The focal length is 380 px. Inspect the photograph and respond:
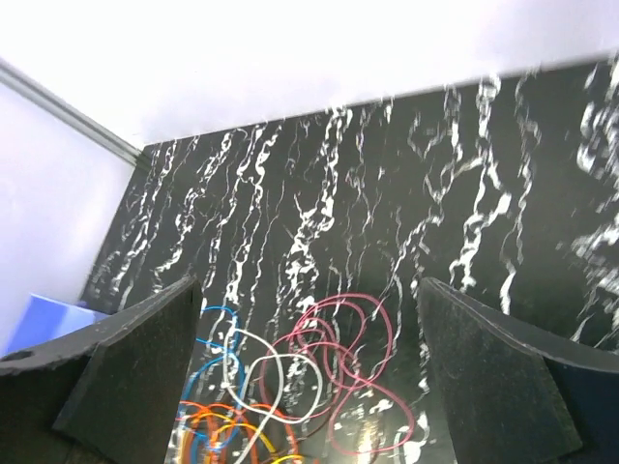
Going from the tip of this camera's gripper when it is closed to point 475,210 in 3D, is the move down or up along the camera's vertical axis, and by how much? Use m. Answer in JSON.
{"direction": "up", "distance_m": 0.048}

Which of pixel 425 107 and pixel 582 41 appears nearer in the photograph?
pixel 582 41

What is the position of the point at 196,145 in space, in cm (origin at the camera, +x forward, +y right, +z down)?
(75.9, -23.4, -18.2)

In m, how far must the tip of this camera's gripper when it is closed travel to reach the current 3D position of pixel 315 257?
0.355

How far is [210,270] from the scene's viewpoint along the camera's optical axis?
0.591m

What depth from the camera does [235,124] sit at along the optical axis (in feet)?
2.331

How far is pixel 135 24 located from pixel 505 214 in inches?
21.50

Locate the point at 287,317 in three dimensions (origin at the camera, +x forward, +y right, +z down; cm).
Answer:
(48.7, -3.3, 10.5)

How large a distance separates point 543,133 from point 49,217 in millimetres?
860

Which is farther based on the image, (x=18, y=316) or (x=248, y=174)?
(x=18, y=316)

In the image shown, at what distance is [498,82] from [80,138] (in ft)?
2.628

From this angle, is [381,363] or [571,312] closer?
[571,312]

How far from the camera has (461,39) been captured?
449 mm

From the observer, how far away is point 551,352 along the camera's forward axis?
7.5 centimetres

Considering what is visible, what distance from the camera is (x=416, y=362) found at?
0.388 metres

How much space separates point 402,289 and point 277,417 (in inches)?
8.11

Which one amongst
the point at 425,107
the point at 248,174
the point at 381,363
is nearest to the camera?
the point at 381,363

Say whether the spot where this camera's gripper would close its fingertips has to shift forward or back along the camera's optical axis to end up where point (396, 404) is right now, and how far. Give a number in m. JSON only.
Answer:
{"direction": "forward", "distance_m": 0.232}

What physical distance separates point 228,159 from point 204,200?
88mm

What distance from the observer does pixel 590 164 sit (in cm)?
38.3

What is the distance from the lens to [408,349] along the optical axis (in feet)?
1.303

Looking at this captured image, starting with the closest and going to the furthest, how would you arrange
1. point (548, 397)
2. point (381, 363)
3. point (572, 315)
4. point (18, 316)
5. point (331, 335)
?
1. point (548, 397)
2. point (572, 315)
3. point (381, 363)
4. point (331, 335)
5. point (18, 316)

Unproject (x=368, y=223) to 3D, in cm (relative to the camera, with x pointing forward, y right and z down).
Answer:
(48.4, 7.1, -1.6)

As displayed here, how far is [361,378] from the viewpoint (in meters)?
0.409

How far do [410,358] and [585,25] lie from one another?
401mm

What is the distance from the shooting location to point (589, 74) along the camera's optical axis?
423 millimetres

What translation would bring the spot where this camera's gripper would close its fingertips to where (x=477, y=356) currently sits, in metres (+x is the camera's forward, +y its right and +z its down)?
(-0.052, 0.044, 0.012)
